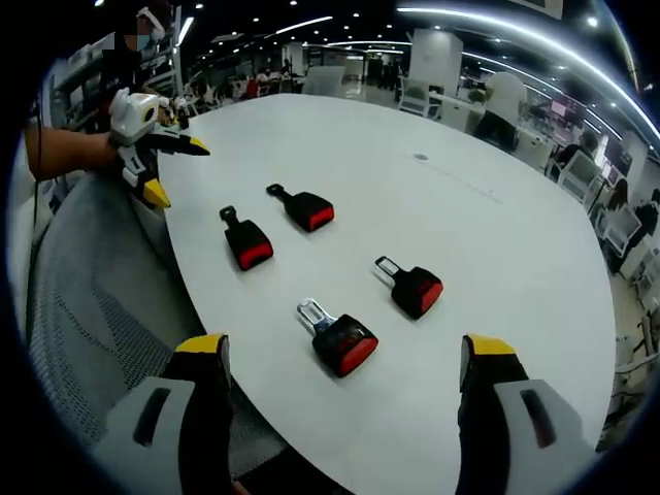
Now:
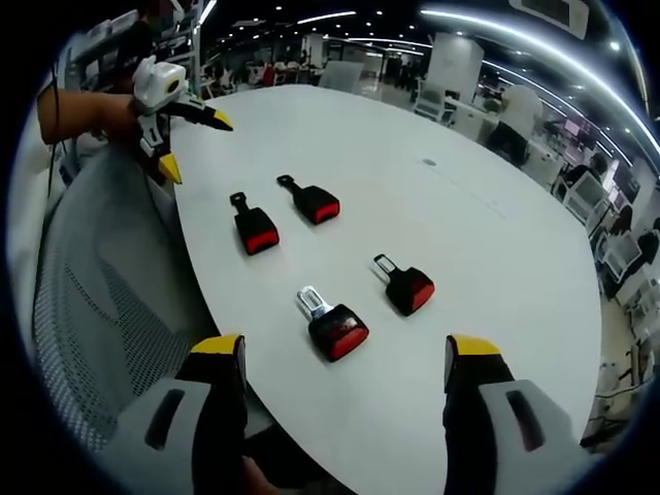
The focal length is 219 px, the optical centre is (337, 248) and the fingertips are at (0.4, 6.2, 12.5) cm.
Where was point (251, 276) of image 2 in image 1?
[246, 292]
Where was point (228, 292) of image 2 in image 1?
[224, 310]
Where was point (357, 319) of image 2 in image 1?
[364, 329]
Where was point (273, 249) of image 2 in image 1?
[268, 261]
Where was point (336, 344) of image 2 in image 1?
[343, 358]
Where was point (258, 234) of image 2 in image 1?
[250, 247]
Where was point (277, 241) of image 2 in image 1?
[272, 253]
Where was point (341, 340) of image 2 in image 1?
[349, 354]
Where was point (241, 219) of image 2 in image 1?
[232, 233]
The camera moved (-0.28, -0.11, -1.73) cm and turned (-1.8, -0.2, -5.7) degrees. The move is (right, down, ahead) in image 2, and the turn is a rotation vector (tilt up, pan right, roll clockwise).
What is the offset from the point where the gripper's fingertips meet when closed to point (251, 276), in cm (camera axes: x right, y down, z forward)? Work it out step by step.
In image 1: (246, 292)
Lens distortion: small
Without the rotation = (246, 292) rotated by (1.8, 0.2, 5.7) degrees = (244, 276)
Shift in x = 244 - 251 = -7 px, too small to triangulate
Estimated depth ≈ 27.3 cm
Right of the camera ≈ -11.4 cm
Down from the camera ≈ 3.8 cm
Offset = (right, down, depth) - fingertips = (-11.4, 3.8, 27.3) - (0.4, 6.2, 12.5) = (-11.8, -2.4, 14.8) cm
Is that point where the fingertips would close? no
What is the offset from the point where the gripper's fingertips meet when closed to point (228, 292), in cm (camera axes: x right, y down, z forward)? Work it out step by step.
In image 1: (224, 310)
Lens distortion: too large to triangulate
Estimated depth ≈ 25.2 cm
Right of the camera ≈ -13.9 cm
Down from the camera ≈ 5.7 cm
Offset = (right, down, depth) - fingertips = (-13.9, 5.7, 25.2) - (0.4, 6.2, 12.5) = (-14.3, -0.5, 12.7) cm
Is that point where the fingertips would close? no
